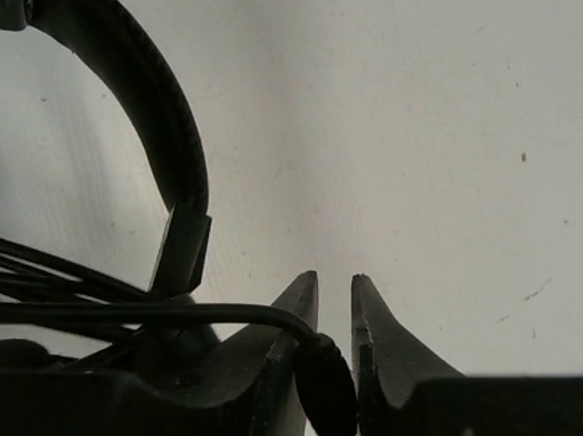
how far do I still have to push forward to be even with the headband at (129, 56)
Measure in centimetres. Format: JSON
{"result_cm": 4.1}
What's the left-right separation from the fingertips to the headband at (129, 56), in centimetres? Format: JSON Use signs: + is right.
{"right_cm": -5.4}
